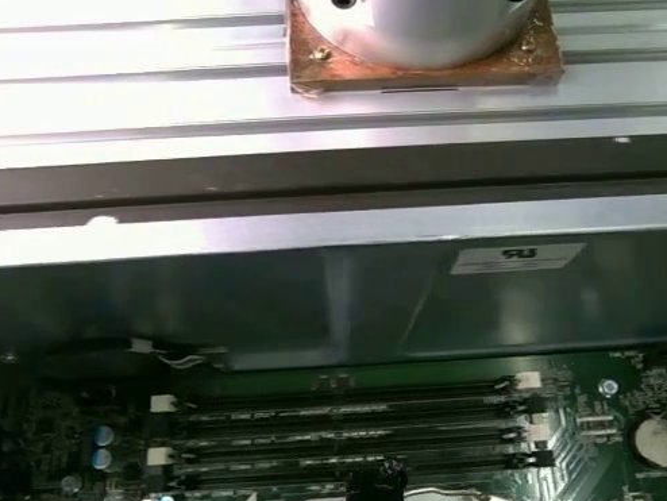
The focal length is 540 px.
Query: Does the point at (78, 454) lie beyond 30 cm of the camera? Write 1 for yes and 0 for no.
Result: 0
